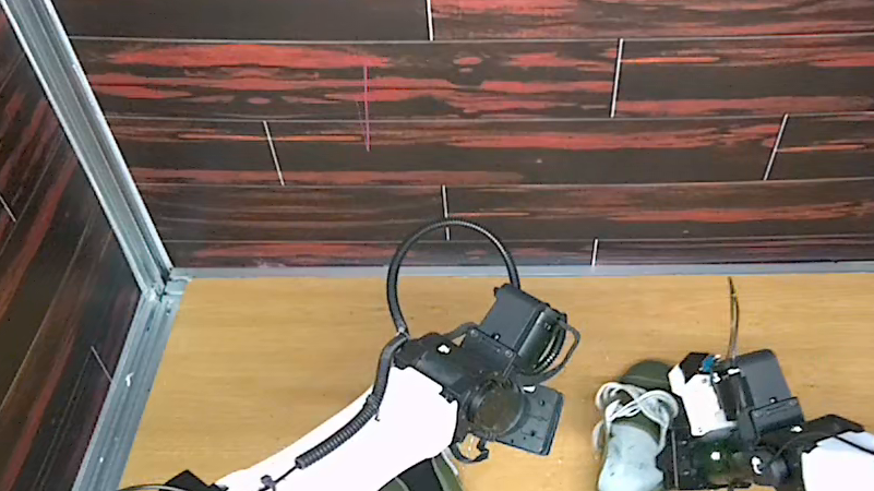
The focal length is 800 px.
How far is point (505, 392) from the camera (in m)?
0.644
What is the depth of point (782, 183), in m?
1.130
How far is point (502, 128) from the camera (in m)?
1.044
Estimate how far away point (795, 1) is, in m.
0.920
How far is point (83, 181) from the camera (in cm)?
108.5
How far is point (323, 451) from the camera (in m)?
0.531
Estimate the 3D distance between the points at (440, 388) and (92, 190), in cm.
75.8
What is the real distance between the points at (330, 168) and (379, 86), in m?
0.159
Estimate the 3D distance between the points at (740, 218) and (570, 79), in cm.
34.7
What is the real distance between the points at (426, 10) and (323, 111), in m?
0.196
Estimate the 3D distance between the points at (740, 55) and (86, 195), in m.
0.880
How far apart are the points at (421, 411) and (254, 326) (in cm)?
68.1
